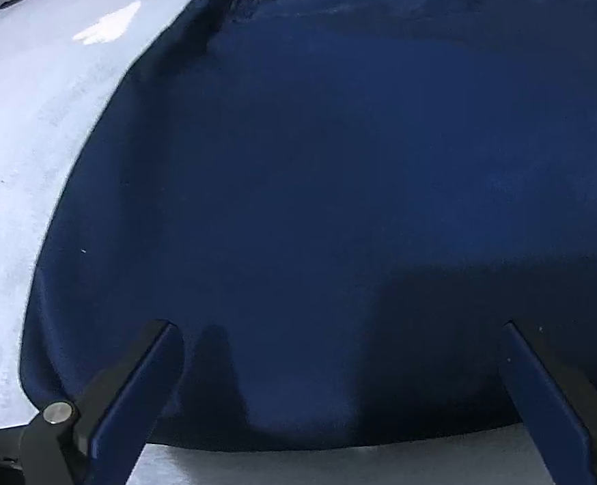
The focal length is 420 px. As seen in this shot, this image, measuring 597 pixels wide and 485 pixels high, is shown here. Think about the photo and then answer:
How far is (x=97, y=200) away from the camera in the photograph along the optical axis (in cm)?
16.9

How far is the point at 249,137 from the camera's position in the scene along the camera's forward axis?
18.6 cm

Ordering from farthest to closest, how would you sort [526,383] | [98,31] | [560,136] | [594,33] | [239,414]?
[98,31], [594,33], [560,136], [239,414], [526,383]

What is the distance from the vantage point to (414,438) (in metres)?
0.126

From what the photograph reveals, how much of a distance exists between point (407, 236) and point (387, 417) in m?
0.064

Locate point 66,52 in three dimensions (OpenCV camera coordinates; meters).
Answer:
(-0.233, -0.179, 0.336)

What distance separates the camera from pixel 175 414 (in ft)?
0.428

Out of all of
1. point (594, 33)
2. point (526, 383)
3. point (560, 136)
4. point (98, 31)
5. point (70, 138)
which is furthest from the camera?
point (98, 31)

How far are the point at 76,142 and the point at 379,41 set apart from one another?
0.205 m

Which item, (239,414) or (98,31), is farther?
(98,31)

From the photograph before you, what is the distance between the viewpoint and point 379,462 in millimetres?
132

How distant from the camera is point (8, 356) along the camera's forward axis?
6.94 inches

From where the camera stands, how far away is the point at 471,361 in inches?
4.91

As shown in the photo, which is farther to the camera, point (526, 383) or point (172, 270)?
point (172, 270)

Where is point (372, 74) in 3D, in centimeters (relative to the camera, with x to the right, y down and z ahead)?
(3.6, -8.3, 19.4)

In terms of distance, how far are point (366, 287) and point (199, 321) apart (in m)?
0.060

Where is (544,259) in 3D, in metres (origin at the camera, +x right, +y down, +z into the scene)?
(0.089, 0.008, 0.134)

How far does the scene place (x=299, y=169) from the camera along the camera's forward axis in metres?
0.173

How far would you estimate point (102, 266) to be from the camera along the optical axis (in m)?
0.156

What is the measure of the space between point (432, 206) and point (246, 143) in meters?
0.086

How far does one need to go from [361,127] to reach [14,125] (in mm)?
294

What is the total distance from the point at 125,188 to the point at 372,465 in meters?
0.149

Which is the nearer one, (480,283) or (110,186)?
(480,283)
